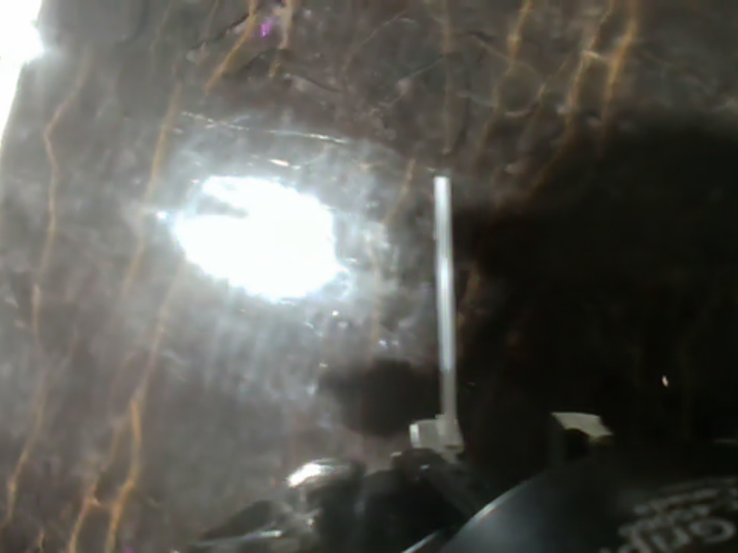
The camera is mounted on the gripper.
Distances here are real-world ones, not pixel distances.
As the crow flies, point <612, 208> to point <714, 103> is 2.6 inches.
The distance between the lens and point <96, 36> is 12.0 inches.
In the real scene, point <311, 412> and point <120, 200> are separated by 4.9 inches, point to point.
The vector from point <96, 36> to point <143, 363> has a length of 5.6 inches.
